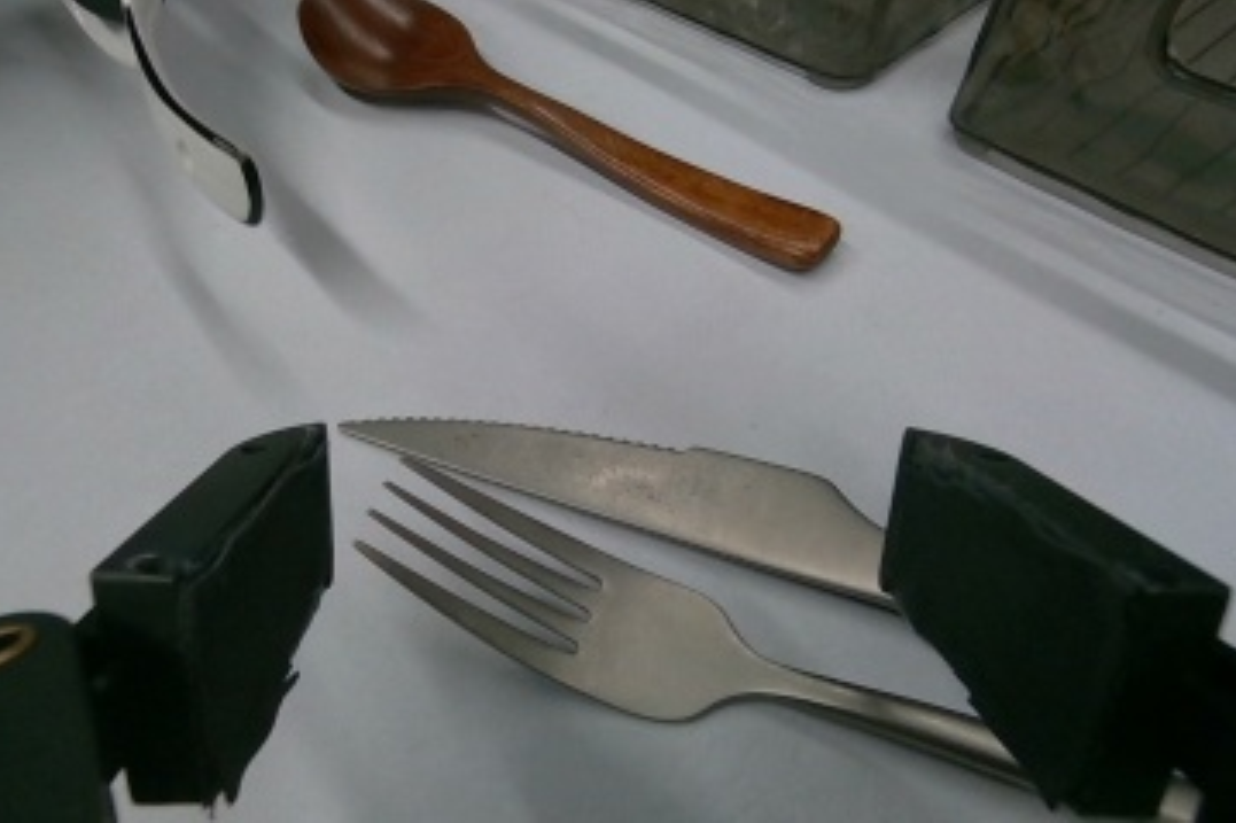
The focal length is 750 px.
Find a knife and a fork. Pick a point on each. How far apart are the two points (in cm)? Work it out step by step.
Knife: pixel (762, 514), depth ≈ 13.2 cm
Fork: pixel (648, 649), depth ≈ 12.1 cm
Offset across the image ≈ 3.0 cm
Depth offset = 13.2 − 12.1 = 1.1 cm
Distance = √(offset across the image² + depth offset²) = √(3.0² + 1.1²) = 3.2 cm
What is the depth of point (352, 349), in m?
0.169
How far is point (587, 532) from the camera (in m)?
0.136
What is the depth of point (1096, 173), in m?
0.161
